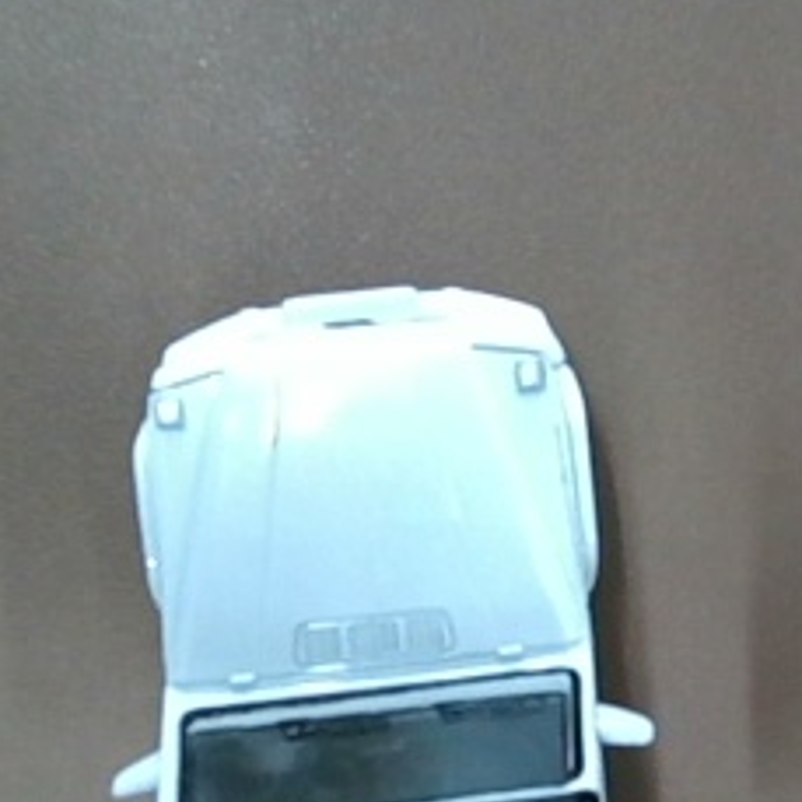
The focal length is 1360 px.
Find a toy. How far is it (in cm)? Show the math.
Location: (365, 471)
Endpoints: (159, 798), (604, 787)
Apparent size = √((604 - 159)² + (798 - 787)²) = 445 px
Physical size ≈ 4.2 cm
Depth = focal length × physical size / apparent size = 1360 × 4.2 / 445 = 12.8 cm
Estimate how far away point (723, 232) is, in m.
0.173
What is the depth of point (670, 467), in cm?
17.6
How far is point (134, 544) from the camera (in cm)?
17.3
